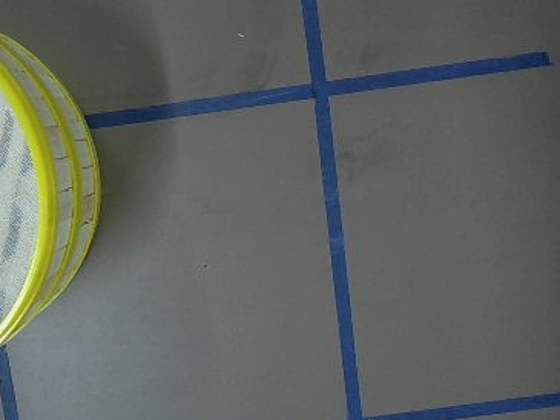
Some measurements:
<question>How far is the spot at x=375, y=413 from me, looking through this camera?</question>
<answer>around 0.51 m</answer>
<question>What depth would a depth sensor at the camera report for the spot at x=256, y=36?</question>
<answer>around 0.47 m</answer>
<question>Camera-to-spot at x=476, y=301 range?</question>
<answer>around 0.51 m</answer>
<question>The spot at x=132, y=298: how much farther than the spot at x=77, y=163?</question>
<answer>around 0.07 m</answer>
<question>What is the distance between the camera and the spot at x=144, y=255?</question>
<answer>around 0.49 m</answer>
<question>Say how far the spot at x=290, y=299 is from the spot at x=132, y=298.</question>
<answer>around 0.11 m</answer>
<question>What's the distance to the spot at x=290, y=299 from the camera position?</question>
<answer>around 0.50 m</answer>
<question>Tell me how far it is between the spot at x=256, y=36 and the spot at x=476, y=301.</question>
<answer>around 0.24 m</answer>
